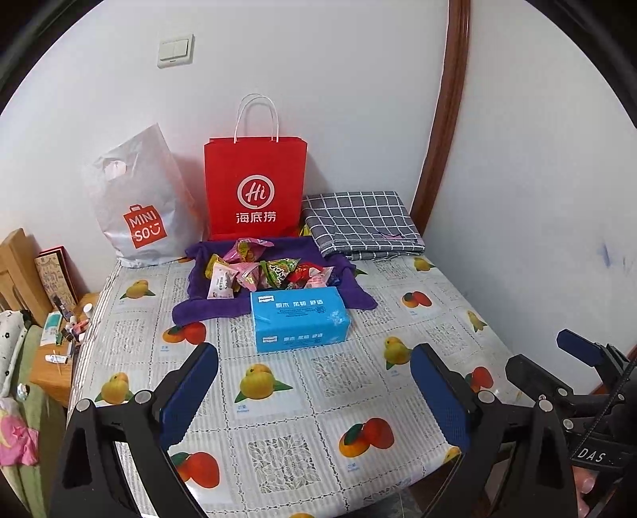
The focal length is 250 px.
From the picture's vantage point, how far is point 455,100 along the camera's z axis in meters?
0.54

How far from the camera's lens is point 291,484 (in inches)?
8.79

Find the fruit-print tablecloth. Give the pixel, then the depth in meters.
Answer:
(339, 374), 0.368 meters

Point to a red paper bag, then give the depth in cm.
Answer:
(256, 187), 51.4 cm

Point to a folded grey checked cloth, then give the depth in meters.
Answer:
(362, 223), 0.681 meters

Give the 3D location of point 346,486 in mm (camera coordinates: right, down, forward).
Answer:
(41, 269, 226)

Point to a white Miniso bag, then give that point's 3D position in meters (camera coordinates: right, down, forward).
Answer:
(139, 203), at (-0.369, -0.154, 0.402)

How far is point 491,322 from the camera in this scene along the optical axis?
604 mm

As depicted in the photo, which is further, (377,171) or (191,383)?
(377,171)

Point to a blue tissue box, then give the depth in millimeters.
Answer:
(299, 318), 377 millimeters

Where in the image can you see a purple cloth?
(207,307)

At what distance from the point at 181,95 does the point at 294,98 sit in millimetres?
286

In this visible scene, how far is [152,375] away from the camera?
30.5 centimetres

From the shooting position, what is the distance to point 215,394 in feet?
1.01

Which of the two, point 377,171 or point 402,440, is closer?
point 402,440

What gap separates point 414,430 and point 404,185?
0.74 m

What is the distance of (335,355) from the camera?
1.312 feet

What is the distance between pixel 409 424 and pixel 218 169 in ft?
1.95

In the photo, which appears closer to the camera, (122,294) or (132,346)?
(132,346)

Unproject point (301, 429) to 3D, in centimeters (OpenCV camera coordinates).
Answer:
(-1.9, 21.0, 28.9)

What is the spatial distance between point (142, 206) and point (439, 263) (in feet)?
2.99

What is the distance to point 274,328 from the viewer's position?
36.0 cm

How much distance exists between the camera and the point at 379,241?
0.63 m
